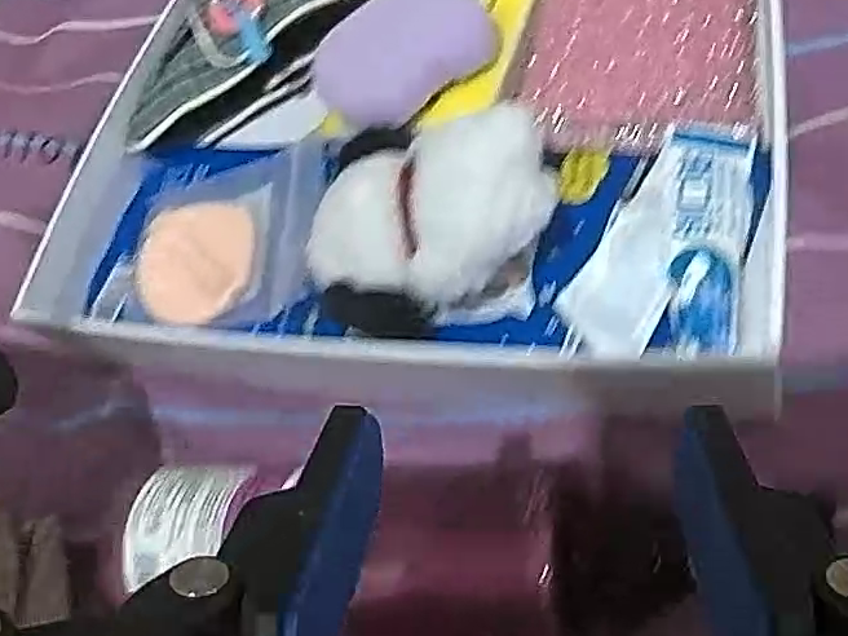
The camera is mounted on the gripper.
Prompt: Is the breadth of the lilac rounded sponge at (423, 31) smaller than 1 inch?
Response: No

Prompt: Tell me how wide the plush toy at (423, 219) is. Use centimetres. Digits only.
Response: 5.1

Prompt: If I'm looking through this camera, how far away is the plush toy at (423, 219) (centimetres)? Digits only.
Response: 21.4

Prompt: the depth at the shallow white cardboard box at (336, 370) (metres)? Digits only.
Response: 0.210

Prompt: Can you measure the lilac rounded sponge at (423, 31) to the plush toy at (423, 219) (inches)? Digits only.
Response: 3.1

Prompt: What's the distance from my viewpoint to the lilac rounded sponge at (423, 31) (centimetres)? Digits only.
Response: 26.2

